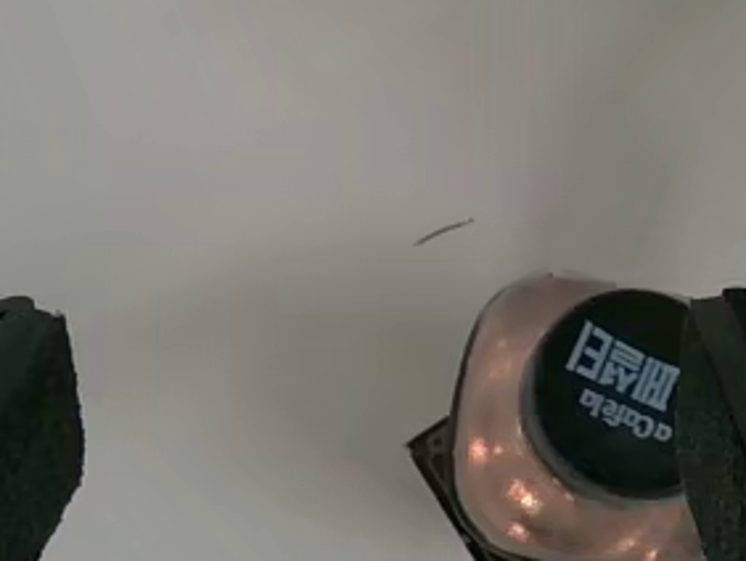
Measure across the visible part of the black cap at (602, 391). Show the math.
Actual size ≈ 3.6 cm
Endpoints: (600, 487), (606, 291)
Apparent size = √((606 − 600)² + (487 − 291)²) = 196 px
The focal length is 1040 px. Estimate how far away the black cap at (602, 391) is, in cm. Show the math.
Distance from the camera = focal length × actual size / apparent size = 1040 × 3.6 / 196 = 19.1 cm
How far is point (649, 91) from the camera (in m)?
0.385
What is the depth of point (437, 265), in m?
0.366
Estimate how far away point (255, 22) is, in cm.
39.3
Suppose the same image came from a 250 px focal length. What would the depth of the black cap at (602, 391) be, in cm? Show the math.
Distance from the camera = focal length × actual size / apparent size = 250 × 3.6 / 196 = 4.6 cm
